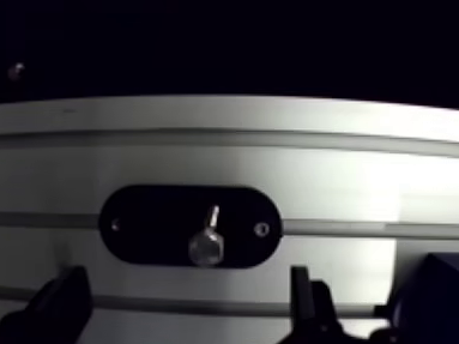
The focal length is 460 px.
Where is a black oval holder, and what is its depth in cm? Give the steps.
Pixel: (152, 217)
Endpoints: (98, 224), (282, 228)
Apparent size = √((282 − 98)² + (228 − 224)²) = 184 px
Physical size ≈ 10.4 cm
Distance = focal length × physical size ÷ apparent size = 460 × 10.4 ÷ 184 = 26.0 cm
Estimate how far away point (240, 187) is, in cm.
25.3
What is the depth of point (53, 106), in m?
0.250
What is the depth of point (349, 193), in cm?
25.9
